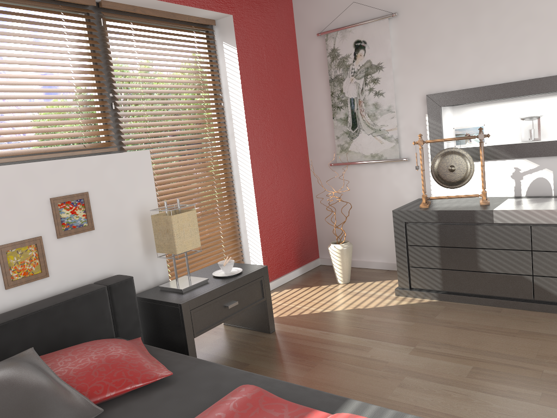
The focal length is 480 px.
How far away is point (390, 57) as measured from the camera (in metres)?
3.67

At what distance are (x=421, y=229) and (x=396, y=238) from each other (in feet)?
0.64

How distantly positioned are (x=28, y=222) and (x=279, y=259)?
2.10 metres

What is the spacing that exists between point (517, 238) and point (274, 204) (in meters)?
1.79

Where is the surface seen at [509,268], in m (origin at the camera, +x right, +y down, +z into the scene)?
(1.39, 0.36, 2.91)

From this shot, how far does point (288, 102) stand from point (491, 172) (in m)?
1.69

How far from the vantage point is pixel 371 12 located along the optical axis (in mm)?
3706

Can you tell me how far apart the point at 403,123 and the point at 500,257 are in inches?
50.8

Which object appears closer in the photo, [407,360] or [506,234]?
[407,360]

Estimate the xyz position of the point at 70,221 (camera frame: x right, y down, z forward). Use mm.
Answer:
(-1039, 61, 2408)

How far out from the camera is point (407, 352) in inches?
99.2

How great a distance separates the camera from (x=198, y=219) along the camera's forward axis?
3.49 meters

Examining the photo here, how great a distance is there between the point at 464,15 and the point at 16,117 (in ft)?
9.49

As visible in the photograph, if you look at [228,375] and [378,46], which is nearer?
[228,375]

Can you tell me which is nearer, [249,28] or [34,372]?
[34,372]

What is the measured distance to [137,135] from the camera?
10.1 ft

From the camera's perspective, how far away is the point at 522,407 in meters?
1.94

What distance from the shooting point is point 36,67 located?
2615mm

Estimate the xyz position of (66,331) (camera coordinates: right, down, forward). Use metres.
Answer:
(-0.97, 0.56, 2.19)

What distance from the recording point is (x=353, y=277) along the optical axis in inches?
154

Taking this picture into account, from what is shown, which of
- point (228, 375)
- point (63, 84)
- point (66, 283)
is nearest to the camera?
point (228, 375)

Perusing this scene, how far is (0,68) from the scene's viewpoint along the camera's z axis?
2412 millimetres

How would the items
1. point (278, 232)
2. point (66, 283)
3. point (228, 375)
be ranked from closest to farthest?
point (228, 375)
point (66, 283)
point (278, 232)
